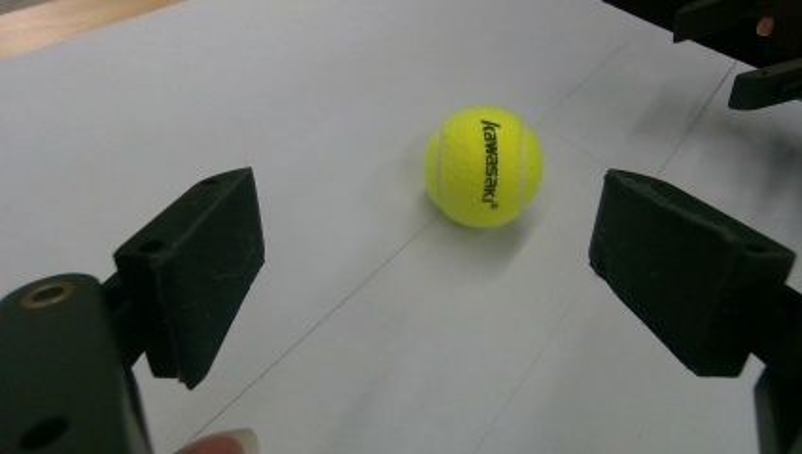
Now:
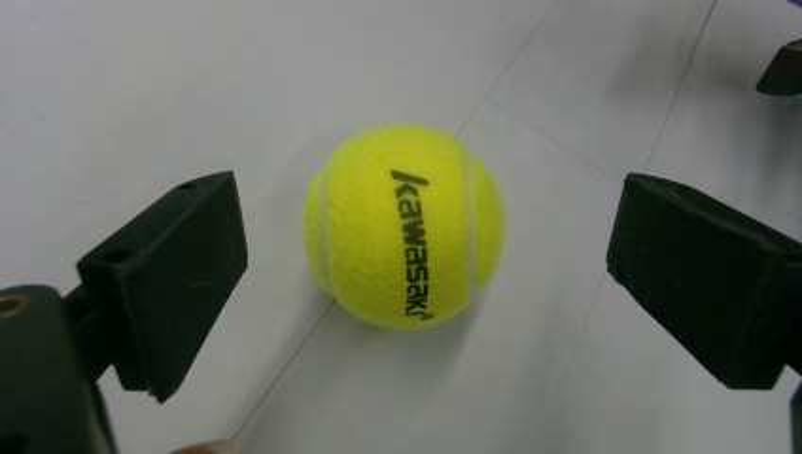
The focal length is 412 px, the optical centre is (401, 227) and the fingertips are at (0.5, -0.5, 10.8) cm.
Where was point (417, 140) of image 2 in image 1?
[495, 110]
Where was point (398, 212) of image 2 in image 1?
[483, 138]
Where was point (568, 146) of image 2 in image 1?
[597, 158]
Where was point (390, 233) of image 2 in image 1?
[479, 148]
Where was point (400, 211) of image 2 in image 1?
[485, 137]
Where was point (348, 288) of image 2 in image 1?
[452, 181]
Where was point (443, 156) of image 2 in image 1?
[509, 116]
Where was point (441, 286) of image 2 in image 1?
[504, 182]
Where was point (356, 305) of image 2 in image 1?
[454, 194]
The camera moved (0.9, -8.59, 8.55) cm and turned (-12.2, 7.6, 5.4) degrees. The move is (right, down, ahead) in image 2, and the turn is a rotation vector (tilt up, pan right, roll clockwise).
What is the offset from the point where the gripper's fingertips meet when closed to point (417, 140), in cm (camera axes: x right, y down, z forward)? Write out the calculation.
Same point in image 1: (495, 110)
Lens distortion: small
With the camera's turn undone = (495, 110) rotated by (12.2, -7.6, -5.4) degrees = (428, 4)
Shift in y = 4 − 140 = -136 px
Pixels from centre = 4 − 227 = -223 px
Depth = (focal length × move down − pixels from centre × move ahead) ÷ shift = (412 × (-8.59) − (-223) × 8.55) ÷ (-136) = (-3539.08 − (-1906.65)) ÷ (-136) = -1632.43 ÷ (-136) = 12.0 cm
Right of the camera = (x − centre x) × depth ÷ focal length = (417 − 401) × 12.0 ÷ 412 = 0.5 cm
Down from the camera = (y − centre y) × depth ÷ focal length = (140 − 227) × 12.0 ÷ 412 = -2.5 cm
From the fingertips = (right, down, depth) − fingertips = (0.5, -2.5, 12.0) − (0.5, -0.5, 10.8) = (0.0, -2.0, 1.2) cm
Between the fingers? no
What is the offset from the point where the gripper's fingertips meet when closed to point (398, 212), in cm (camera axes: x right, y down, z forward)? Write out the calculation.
Same point in image 1: (483, 138)
Lens distortion: small
With the camera's turn undone = (483, 138) rotated by (12.2, -7.6, -5.4) degrees = (418, 37)
Shift in y = 37 − 212 = -175 px
Pixels from centre = 37 − 227 = -190 px
Depth = (focal length × move down − pixels from centre × move ahead) ÷ shift = (412 × (-8.59) − (-190) × 8.55) ÷ (-175) = (-3539.08 − (-1624.5)) ÷ (-175) = -1914.58 ÷ (-175) = 10.9 cm
Right of the camera = (x − centre x) × depth ÷ focal length = (398 − 401) × 10.9 ÷ 412 = -0.1 cm
Down from the camera = (y − centre y) × depth ÷ focal length = (212 − 227) × 10.9 ÷ 412 = -0.4 cm
From the fingertips = (right, down, depth) − fingertips = (-0.1, -0.4, 10.9) − (0.5, -0.5, 10.8) = (-0.6, 0.1, 0.1) cm
Between the fingers? yes
